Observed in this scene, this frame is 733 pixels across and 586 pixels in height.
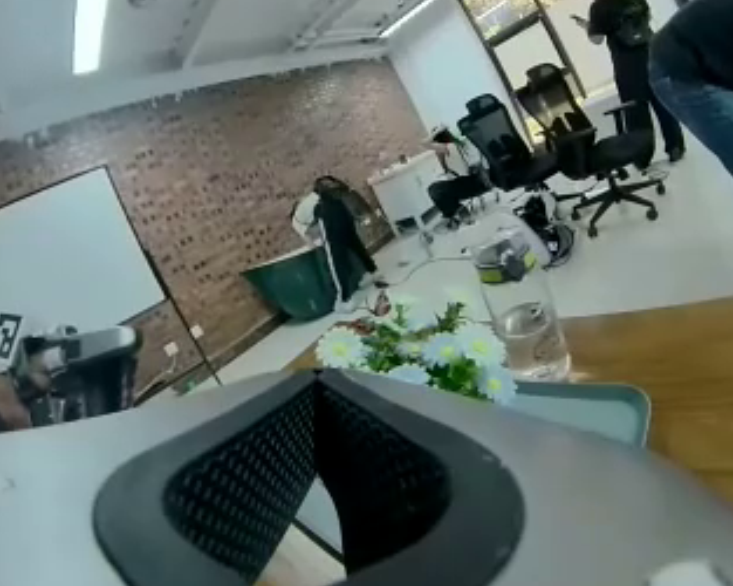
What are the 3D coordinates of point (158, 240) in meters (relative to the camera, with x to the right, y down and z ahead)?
(-1.722, -0.374, 2.615)

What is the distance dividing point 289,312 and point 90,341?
2.925 m

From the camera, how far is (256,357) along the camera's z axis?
289.5 cm

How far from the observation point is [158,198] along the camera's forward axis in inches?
102.49

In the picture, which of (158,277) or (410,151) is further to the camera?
(410,151)

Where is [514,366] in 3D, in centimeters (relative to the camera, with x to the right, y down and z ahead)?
(16.4, 8.6, 39.9)

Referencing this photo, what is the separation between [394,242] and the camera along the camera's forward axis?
4209 mm

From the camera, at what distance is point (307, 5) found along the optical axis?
2984 mm

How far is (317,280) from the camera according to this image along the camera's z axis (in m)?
2.973

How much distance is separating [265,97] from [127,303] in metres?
2.749

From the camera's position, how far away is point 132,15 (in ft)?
5.920

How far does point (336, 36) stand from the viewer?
3.632 metres

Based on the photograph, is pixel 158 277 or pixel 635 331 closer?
pixel 635 331

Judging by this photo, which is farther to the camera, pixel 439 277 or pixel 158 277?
pixel 439 277

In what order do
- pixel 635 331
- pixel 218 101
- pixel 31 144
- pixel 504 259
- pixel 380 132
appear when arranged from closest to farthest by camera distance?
pixel 504 259 < pixel 635 331 < pixel 31 144 < pixel 218 101 < pixel 380 132

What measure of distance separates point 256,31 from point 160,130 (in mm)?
1620

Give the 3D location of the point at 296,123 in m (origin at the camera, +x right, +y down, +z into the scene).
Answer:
(-0.778, -1.905, 3.622)

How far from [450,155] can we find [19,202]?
12.069ft

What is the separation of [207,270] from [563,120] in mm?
3038

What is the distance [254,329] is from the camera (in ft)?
10.492

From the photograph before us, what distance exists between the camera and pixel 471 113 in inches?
102.93

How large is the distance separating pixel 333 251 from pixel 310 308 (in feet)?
1.796

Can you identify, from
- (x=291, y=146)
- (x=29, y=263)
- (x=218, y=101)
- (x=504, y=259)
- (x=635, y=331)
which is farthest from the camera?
(x=291, y=146)
